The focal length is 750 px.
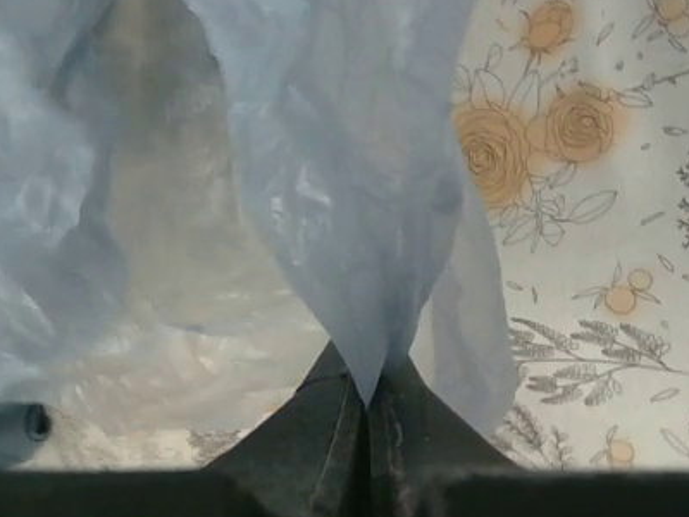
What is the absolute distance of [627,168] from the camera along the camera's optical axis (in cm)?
26.6

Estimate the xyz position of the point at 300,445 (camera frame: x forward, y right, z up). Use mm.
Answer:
(86, -5, -21)

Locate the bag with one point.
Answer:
(204,68)

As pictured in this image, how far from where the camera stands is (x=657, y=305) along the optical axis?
0.268m

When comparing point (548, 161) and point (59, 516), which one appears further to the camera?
point (548, 161)

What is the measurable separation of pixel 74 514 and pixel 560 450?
0.293 metres

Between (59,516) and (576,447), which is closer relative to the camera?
(59,516)

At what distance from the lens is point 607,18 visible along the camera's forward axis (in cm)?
26.2

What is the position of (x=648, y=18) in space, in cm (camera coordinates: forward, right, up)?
(25.4, 10.6, 8.4)

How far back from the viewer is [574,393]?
0.960 ft

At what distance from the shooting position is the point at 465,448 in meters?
0.084

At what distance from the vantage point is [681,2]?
0.812ft

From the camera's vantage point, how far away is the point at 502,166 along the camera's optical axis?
0.970 ft

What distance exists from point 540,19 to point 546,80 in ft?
0.074

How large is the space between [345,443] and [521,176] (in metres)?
0.223

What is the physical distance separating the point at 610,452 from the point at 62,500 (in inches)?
11.33

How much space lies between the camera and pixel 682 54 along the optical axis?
249 mm
